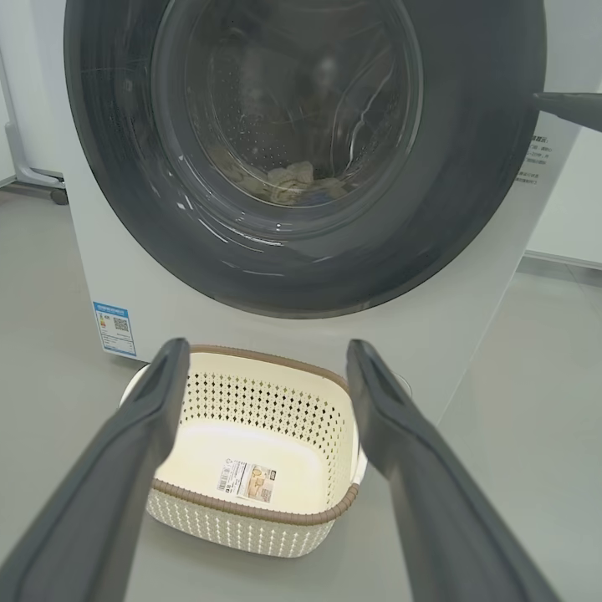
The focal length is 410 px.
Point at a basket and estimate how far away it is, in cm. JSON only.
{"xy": [251, 401], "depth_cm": 62.5}
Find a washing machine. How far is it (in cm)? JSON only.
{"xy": [134, 275], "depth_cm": 61.5}
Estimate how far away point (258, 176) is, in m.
0.55
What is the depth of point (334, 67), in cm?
42.4
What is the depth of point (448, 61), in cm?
33.7
